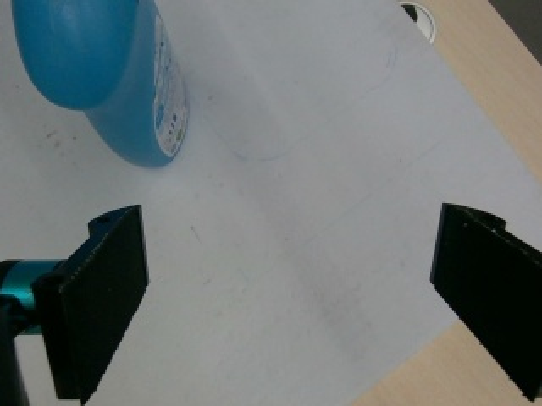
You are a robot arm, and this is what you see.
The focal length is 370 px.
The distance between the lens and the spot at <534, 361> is 7.2 cm.
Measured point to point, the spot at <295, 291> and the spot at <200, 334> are 8.3 cm apart.
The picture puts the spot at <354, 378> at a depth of 29.6 cm.
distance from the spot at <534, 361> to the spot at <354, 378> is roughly 25.0 cm
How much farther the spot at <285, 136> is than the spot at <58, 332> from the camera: 25.3 cm.
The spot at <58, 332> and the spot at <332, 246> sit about 26.1 cm from each other.
